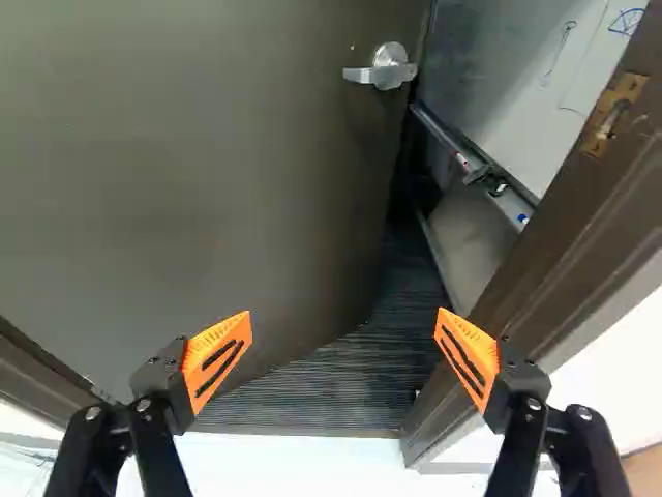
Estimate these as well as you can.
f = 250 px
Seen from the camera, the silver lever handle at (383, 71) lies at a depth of 46.1cm.
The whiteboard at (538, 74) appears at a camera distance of 69.6cm.
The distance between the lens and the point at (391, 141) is 63.6cm.
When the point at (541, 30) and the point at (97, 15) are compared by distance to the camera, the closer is the point at (97, 15).
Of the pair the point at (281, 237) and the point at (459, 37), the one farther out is the point at (459, 37).
